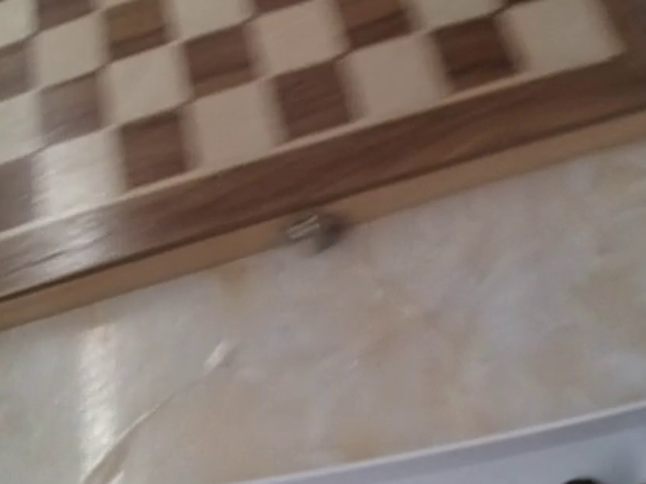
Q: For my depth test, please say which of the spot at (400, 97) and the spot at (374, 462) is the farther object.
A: spot at (400, 97)
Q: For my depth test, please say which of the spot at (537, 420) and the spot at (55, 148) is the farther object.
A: spot at (55, 148)
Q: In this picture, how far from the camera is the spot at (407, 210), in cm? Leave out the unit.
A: 29.0
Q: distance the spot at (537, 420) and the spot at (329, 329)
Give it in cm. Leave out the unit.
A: 7.8
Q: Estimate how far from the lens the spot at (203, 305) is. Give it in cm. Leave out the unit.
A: 28.9
